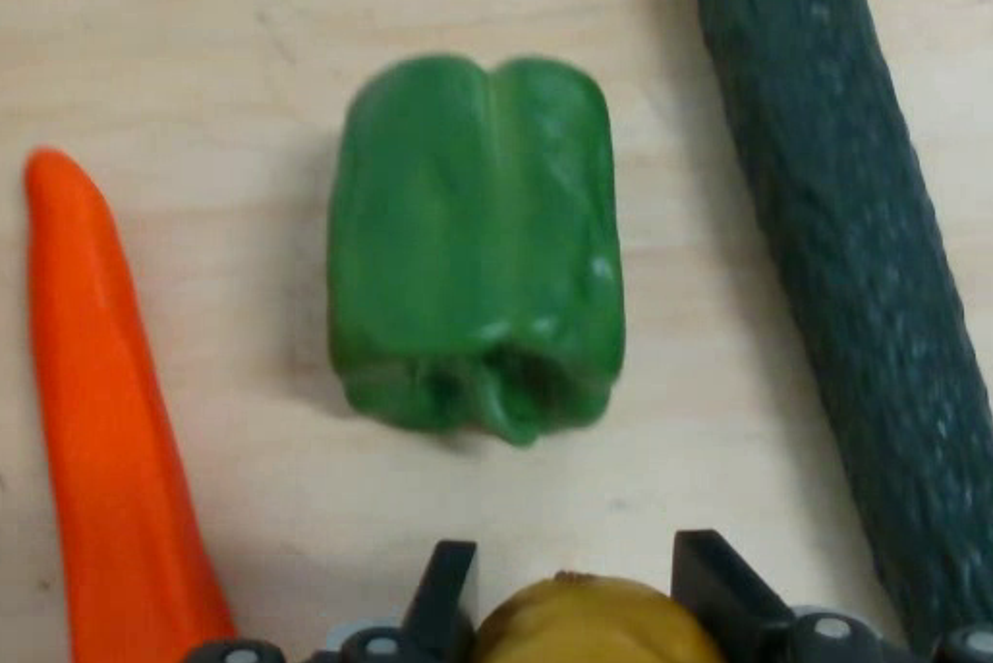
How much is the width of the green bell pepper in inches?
2.5 inches
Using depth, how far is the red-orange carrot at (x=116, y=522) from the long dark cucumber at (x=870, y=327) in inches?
7.0 inches
